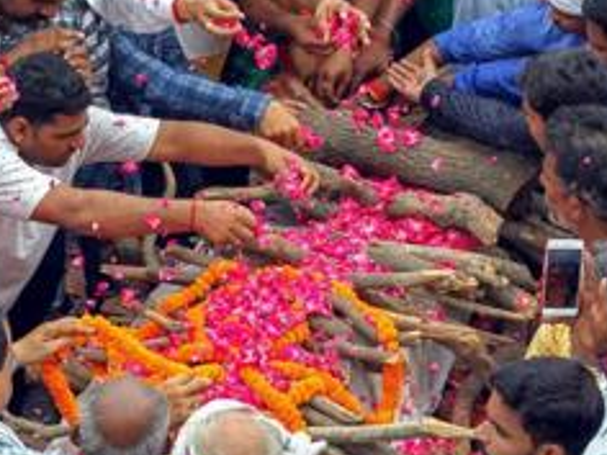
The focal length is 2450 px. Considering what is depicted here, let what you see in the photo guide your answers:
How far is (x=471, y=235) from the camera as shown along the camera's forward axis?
24.1ft

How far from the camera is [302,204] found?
291 inches

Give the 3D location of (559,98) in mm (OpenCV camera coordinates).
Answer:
(733, -368, 7012)

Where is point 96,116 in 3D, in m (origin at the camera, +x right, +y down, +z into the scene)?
(-0.63, -0.34, 7.41)

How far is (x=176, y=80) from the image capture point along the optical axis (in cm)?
766

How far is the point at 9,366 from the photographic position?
607cm

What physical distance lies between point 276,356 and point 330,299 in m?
0.34

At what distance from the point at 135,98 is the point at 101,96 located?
125 millimetres

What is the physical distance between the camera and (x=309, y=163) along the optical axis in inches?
293

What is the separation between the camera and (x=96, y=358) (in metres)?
6.80

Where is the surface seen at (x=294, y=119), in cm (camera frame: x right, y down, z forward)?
(-3, -34, 760)

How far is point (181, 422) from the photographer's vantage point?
20.5ft

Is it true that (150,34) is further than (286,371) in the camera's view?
Yes

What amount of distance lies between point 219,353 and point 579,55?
1380 millimetres

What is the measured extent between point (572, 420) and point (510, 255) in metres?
1.72

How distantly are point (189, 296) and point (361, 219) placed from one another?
695mm

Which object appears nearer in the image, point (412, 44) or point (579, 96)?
point (579, 96)

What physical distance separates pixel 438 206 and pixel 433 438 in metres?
1.02

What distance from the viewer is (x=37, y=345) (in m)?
6.64

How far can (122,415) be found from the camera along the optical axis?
575 centimetres

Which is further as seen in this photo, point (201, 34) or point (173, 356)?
point (201, 34)
